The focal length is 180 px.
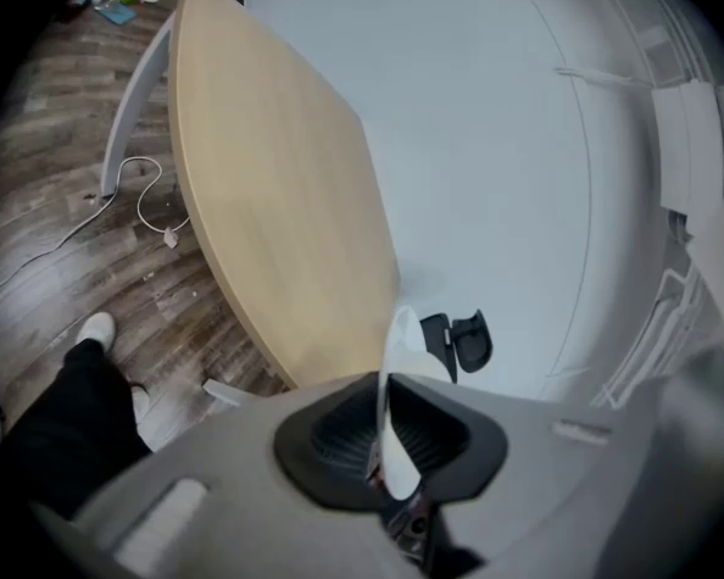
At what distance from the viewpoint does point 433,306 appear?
4.058ft

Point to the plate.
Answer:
(407, 341)

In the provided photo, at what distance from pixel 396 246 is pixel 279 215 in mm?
903

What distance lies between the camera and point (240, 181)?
19.8 centimetres

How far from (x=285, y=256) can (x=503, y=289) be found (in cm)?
131.3

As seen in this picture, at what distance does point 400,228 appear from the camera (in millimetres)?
1031

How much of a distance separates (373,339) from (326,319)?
26.1cm

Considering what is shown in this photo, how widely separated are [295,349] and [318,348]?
0.192 feet

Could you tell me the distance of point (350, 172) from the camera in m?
0.566

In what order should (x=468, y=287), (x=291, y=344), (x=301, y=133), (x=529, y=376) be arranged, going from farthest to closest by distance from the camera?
1. (x=529, y=376)
2. (x=468, y=287)
3. (x=301, y=133)
4. (x=291, y=344)

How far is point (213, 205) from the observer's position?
0.167 meters

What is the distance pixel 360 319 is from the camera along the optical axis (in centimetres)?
49.9

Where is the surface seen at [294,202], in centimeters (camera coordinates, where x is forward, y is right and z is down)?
(29.8, -12.1, -15.2)

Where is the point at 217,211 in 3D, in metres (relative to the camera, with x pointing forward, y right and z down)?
(0.172, -0.166, -0.087)

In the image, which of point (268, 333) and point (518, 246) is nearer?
point (268, 333)

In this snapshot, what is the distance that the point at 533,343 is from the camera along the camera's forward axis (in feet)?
3.810

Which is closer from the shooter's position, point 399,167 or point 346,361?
point 346,361

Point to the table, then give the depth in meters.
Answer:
(276, 195), 0.258 meters

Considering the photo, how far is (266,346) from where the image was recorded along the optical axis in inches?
8.66
